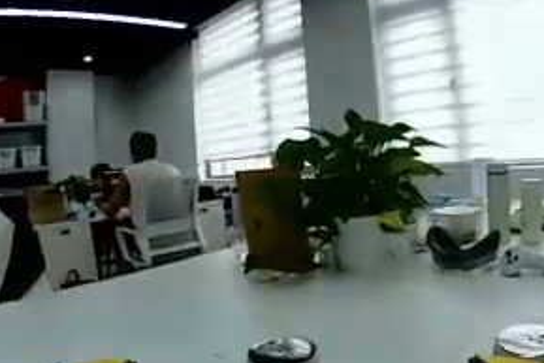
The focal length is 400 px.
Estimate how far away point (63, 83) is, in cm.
424.9
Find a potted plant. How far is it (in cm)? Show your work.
Position in the image: (362, 170)
Edges: (306, 215), (419, 158)
Size in pixels = sqrt((419 - 306)^2 + (215 - 158)^2) = 127 px
Physical size ≈ 28.3 cm
Depth = focal length * physical size / size in pixels = 400 * 28.3 / 127 = 89.1 cm
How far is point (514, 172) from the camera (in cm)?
205.4
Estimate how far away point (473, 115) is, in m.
2.22
